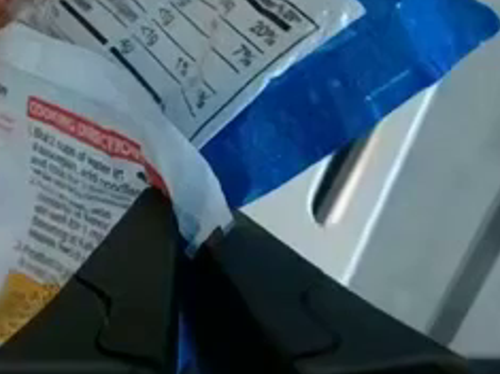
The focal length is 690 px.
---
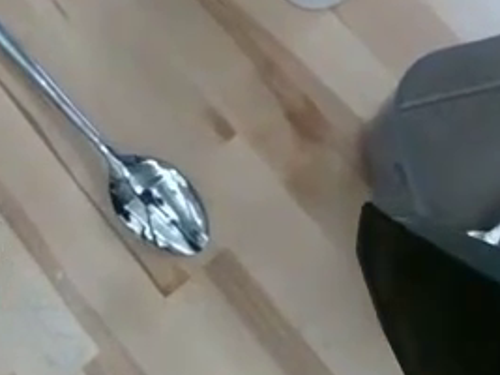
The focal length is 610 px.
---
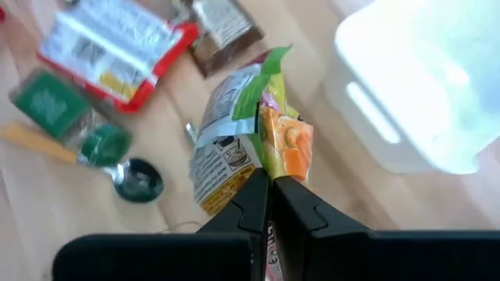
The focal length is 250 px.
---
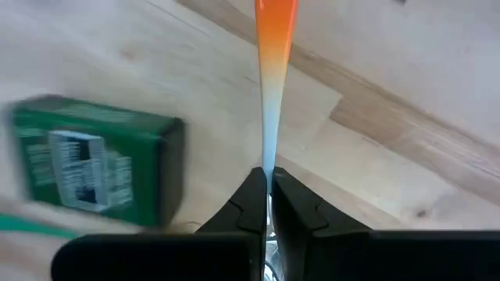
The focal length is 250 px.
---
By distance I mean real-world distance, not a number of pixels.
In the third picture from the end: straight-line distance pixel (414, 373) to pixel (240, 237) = 0.24 metres
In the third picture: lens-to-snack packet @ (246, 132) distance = 0.11 metres
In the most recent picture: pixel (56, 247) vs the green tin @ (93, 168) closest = the green tin @ (93, 168)
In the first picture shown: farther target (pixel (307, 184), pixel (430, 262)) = pixel (430, 262)
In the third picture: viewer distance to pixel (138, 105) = 0.25 metres
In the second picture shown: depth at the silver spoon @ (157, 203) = 0.33 metres
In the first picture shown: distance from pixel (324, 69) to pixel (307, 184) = 0.16 metres
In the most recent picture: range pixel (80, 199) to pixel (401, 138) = 0.17 metres
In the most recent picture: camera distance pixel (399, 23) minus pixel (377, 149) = -0.02 metres
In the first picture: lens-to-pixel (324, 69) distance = 0.10 metres
